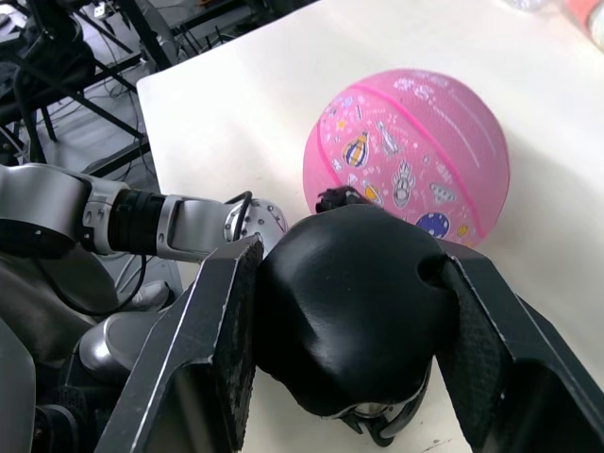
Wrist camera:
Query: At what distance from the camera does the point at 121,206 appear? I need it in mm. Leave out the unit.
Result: 321
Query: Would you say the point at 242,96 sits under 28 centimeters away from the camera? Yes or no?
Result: No.
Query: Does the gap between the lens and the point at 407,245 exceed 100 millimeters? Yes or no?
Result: No.
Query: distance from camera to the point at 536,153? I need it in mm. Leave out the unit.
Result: 420
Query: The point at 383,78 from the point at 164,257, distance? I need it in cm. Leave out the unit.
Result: 24.5
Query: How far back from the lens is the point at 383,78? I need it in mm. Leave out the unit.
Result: 295
